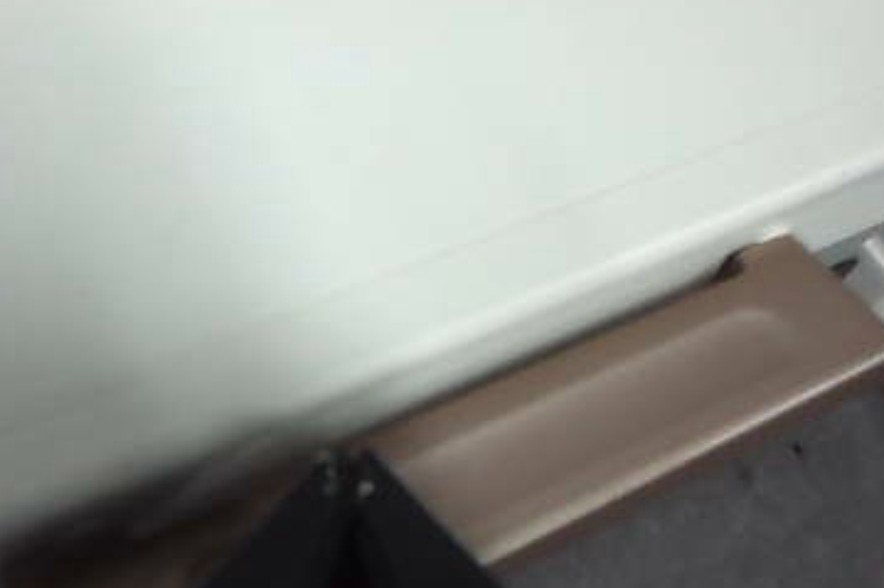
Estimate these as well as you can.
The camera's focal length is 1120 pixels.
Along the approach direction, how far must the gripper still advance to reach the beige handle located at [626, 414]?
4.0 centimetres
The beige handle located at [626, 414]: left or right of the hand?
right
